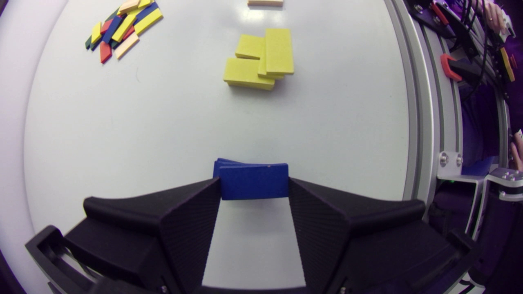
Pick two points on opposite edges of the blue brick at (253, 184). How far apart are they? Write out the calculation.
Actual size ≈ 2.8 cm
Edge pixels: (253, 164), (254, 199)
Size in pixels = √((254 - 253)² + (199 - 164)²) = 35 px
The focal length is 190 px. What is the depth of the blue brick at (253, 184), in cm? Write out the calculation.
Distance from the camera = focal length × actual size / size in pixels = 190 × 2.8 / 35 = 15.2 cm
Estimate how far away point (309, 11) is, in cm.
17.2
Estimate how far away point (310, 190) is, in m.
0.093
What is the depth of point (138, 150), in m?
0.170
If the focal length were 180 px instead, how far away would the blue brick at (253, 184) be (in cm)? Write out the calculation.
Distance from the camera = focal length × actual size / size in pixels = 180 × 2.8 / 35 = 14.4 cm
